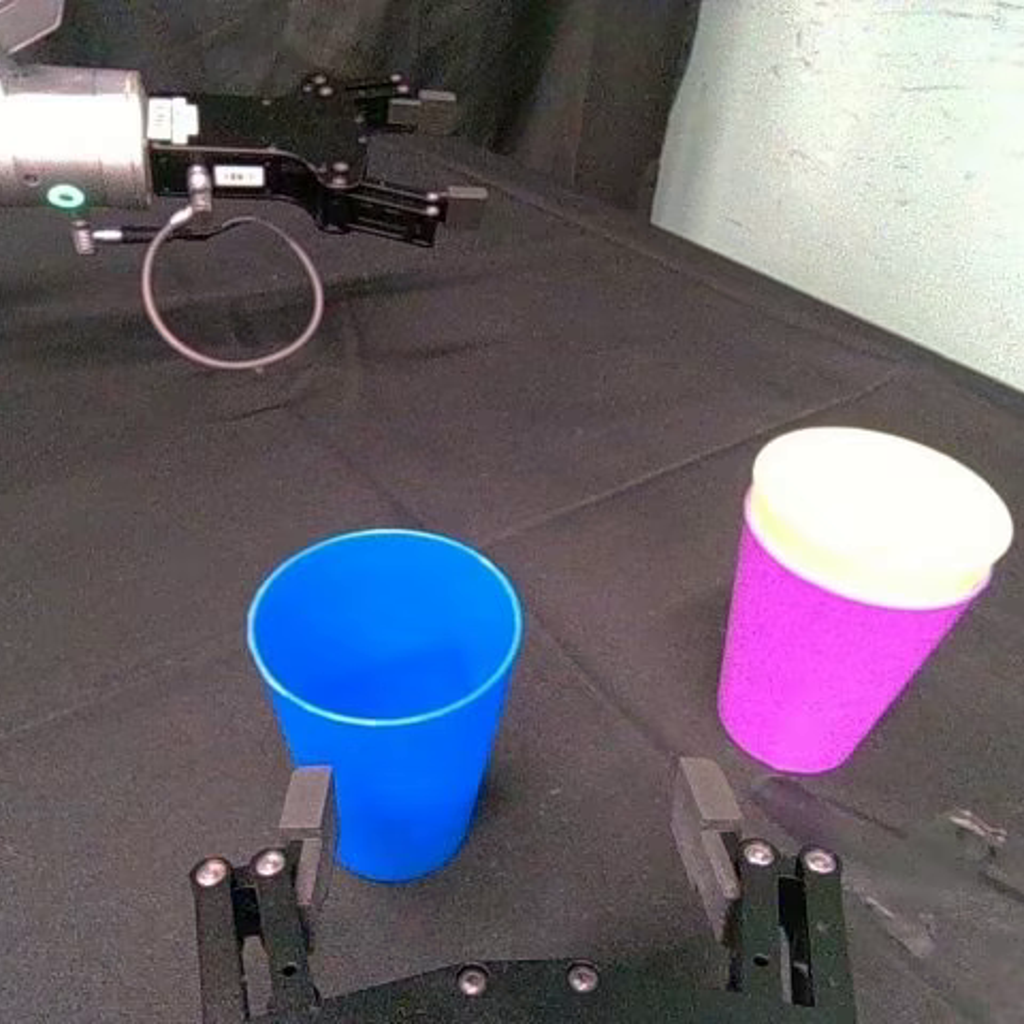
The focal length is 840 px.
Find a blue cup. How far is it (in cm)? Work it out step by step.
Location: (385, 630)
Edges: (349, 534), (464, 832)
Apparent size = √((464 - 349)² + (832 - 534)²) = 319 px
Physical size ≈ 8.6 cm
Distance from the camera = focal length · physical size / apparent size = 840 · 8.6 / 319 = 22.6 cm
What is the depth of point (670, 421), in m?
0.425
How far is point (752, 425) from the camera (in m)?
0.425
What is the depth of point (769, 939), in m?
0.141
